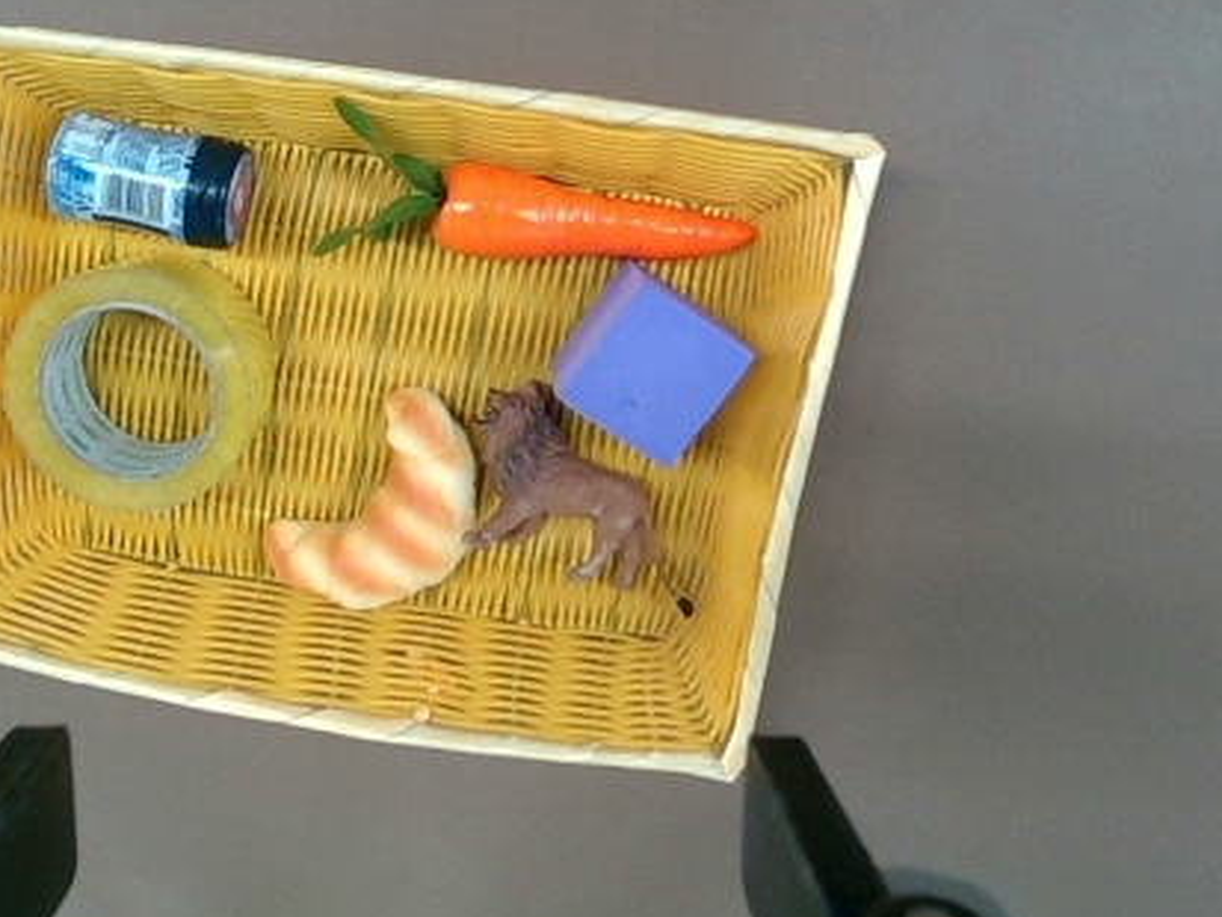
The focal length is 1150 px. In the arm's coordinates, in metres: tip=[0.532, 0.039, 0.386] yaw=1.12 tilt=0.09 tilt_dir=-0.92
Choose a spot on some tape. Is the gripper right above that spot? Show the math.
Tape: pixel (69, 436)
Spot straight below the gripper: (497, 312)
Offset right in the image ≈ -0.196 m
Offset up in the image ≈ -0.050 m
Image right, in the arm's axes = (cos(yaw), sin(yaw)) = (cos(1.12), sin(1.12)) = (0.436, 0.900)
Image up, in the arm's axes = (-sin(yaw), cos(yaw)) = (-0.900, 0.436)
Move = offset right × image right + offset up × image up = -0.196 × (0.436, 0.900) + (-0.050) × (-0.900, 0.436) = (-0.040, -0.198) m
New position = tip + move = (0.532, 0.039) + (-0.040, -0.198) = (0.492, -0.159) m
Length of the move = √((-0.040)² + (-0.198)²) = 0.202 m
Lined up (within 0.02 m)? 0.202 ≥ 0.02, so no
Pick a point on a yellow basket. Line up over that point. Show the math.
Yellow basket: pixel (510, 658)
Spot straight below the gripper: (497, 312)
Offset right in the image ≈ 0.004 m
Offset up in the image ≈ -0.166 m
Image right, in the arm's axes = (cos(yaw), sin(yaw)) = (cos(1.12), sin(1.12)) = (0.436, 0.900)
Image up, in the arm's axes = (-sin(yaw), cos(yaw)) = (-0.900, 0.436)
Move = offset right × image right + offset up × image up = 0.004 × (0.436, 0.900) + (-0.166) × (-0.900, 0.436) = (0.151, -0.069) m
New position = tip + move = (0.532, 0.039) + (0.151, -0.069) = (0.683, -0.030) m
Length of the move = √(0.151² + (-0.069)²) = 0.166 m
Lined up before moving (within 0.02 m)? 0.166 ≥ 0.02, so no
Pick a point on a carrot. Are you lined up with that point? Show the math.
Carrot: pixel (492, 208)
Spot straight below the gripper: (497, 312)
Offset right in the image ≈ 0.000 m
Offset up in the image ≈ 0.051 m
Image right, in the arm's axes = (cos(yaw), sin(yaw)) = (cos(1.12), sin(1.12)) = (0.436, 0.900)
Image up, in the arm's axes = (-sin(yaw), cos(yaw)) = (-0.900, 0.436)
Move = offset right × image right + offset up × image up = 0.000 × (0.436, 0.900) + 0.051 × (-0.900, 0.436) = (-0.046, 0.022) m
New position = tip + move = (0.532, 0.039) + (-0.046, 0.022) = (0.486, 0.061) m
Length of the move = √((-0.046)² + 0.022²) = 0.051 m
Lined up (within 0.02 m)? 0.051 ≥ 0.02, so no
